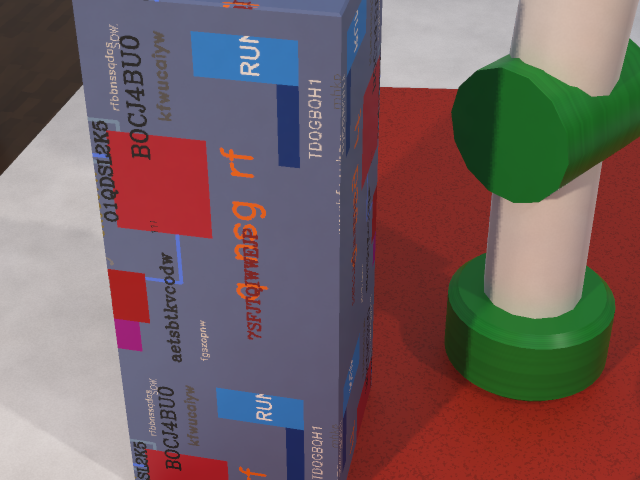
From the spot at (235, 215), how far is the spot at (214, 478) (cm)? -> Roughly 11.9 cm.
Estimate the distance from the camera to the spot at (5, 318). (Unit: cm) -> Roughly 53.1 cm.
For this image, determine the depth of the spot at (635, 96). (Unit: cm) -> Roughly 42.7 cm.
